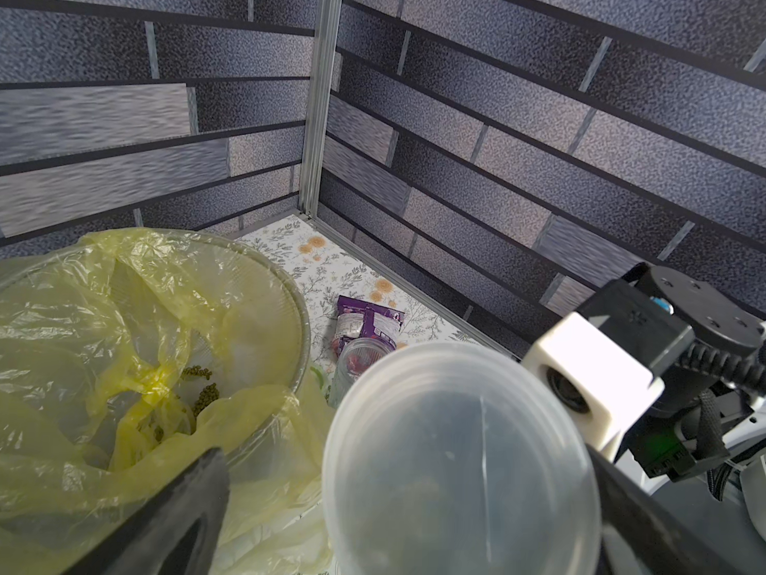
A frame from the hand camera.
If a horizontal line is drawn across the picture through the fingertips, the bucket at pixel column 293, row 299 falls above it.
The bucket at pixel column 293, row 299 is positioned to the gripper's left.
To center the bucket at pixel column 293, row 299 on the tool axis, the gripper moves 9 centimetres left and 9 centimetres down.
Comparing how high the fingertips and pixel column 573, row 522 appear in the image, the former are higher.
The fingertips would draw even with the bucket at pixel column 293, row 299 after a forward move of 21 centimetres.
